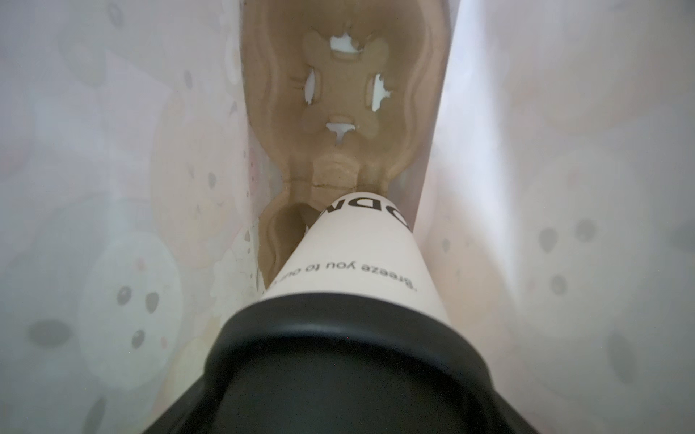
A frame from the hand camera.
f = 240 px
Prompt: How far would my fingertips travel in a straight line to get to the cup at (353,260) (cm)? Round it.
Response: 5cm away.

